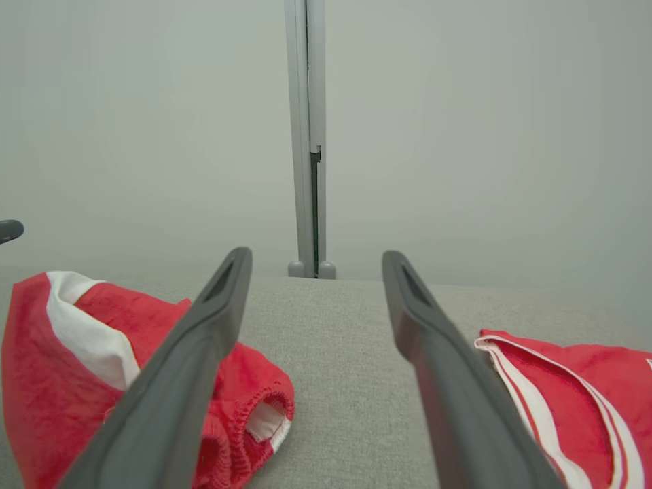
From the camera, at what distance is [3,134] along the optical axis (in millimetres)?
737

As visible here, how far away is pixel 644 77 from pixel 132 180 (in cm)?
100.0

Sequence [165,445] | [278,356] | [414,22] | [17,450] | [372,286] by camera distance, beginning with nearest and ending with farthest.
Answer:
[165,445] → [17,450] → [278,356] → [372,286] → [414,22]

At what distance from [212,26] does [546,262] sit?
799 millimetres

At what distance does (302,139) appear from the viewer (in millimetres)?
655

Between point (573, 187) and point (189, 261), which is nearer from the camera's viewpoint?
point (573, 187)

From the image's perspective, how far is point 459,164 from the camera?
632 millimetres

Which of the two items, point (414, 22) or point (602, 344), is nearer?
point (602, 344)

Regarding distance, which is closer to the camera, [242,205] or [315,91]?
[315,91]

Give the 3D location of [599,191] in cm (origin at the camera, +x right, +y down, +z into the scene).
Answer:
(51.3, -10.0, 61.5)

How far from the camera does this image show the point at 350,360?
0.310 meters

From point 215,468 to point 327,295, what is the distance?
0.257 meters

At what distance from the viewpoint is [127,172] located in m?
0.734

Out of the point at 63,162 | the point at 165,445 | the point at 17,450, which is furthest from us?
the point at 63,162

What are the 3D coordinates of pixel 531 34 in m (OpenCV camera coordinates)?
(0.336, -0.343, 0.530)

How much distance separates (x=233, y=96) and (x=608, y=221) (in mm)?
764

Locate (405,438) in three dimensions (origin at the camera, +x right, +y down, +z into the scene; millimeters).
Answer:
(57, 141, 241)

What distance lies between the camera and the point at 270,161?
677 millimetres

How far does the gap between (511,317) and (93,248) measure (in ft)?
3.064

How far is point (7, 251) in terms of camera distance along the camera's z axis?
882 mm

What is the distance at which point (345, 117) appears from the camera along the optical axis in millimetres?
627

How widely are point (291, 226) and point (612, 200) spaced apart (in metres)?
0.628

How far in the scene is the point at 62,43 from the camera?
63.4 centimetres
